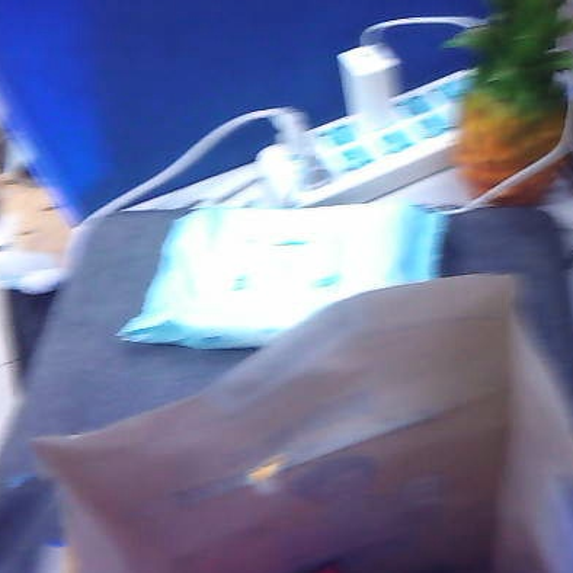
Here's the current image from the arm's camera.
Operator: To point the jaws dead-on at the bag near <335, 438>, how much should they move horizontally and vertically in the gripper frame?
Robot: 0.6 centimeters to the left and 10.5 centimeters down
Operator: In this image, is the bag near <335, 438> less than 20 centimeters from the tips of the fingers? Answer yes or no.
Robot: yes
